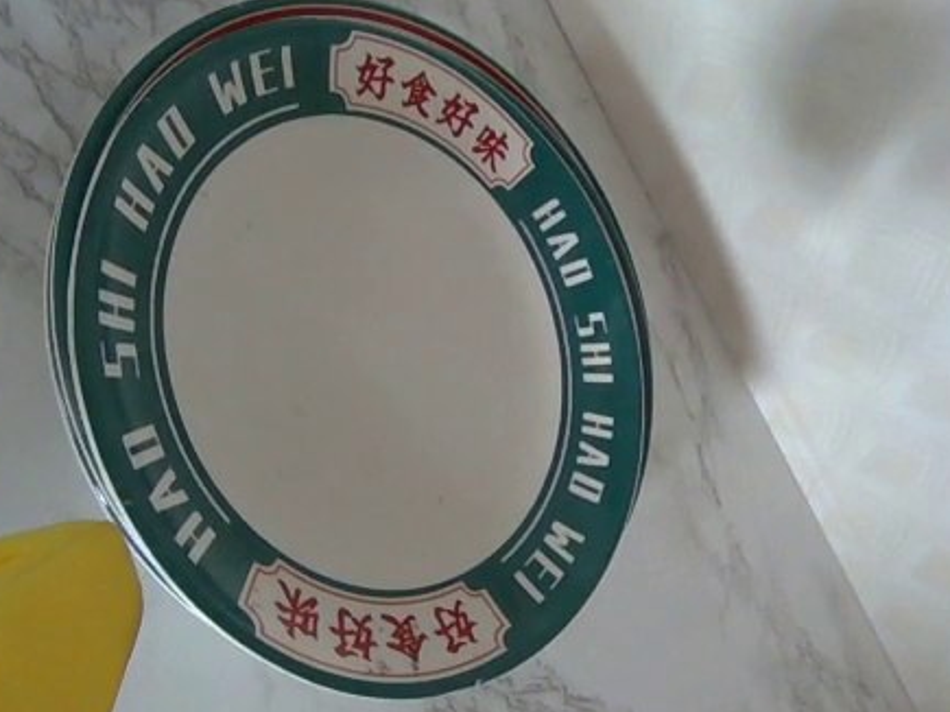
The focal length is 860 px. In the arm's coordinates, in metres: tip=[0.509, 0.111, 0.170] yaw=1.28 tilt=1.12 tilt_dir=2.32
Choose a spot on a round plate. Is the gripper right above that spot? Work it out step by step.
Round plate: at (346, 313)
Going straight down, the gripper lands at: (85, 603)
Offset right in the picture ≈ 0.044 m
Offset up in the picture ≈ 0.078 m
Picture right, in the arm's axes = (cos(yaw), sin(yaw)) = (cos(1.28), sin(1.28)) = (0.287, 0.958)
Picture up, in the arm's axes = (-sin(yaw), cos(yaw)) = (-0.958, 0.287)
Move = offset right × picture right + offset up × picture up = 0.044 × (0.287, 0.958) + 0.078 × (-0.958, 0.287) = (-0.062, 0.065) m
Goal = tip + move = (0.509, 0.111) + (-0.062, 0.065) = (0.447, 0.176) m
Length of the move = √((-0.062)² + 0.065²) = 0.090 m
Lined up (within 0.02 m)? 0.090 ≥ 0.02, so no
